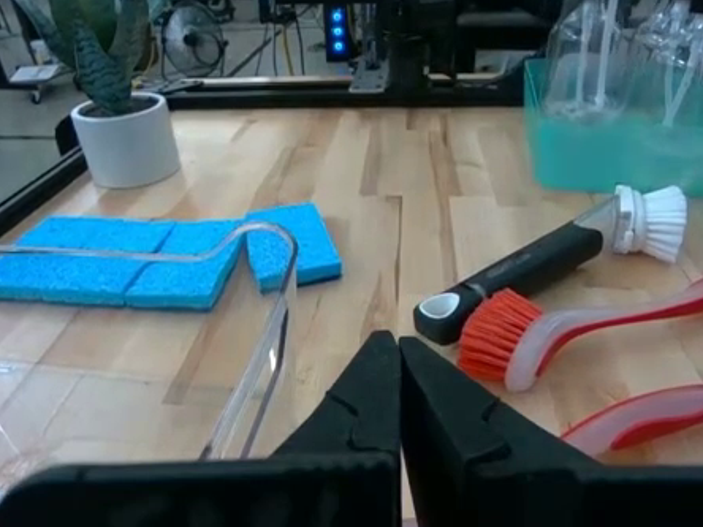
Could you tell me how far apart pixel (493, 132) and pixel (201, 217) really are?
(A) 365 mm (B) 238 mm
(A) 365 mm
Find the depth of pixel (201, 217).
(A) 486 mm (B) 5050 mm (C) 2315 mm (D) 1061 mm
(A) 486 mm
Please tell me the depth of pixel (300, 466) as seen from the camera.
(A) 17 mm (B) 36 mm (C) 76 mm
(B) 36 mm
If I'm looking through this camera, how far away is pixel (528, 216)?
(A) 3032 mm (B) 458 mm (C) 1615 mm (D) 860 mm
(B) 458 mm
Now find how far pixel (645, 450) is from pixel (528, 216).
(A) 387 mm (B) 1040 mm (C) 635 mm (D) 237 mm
(D) 237 mm
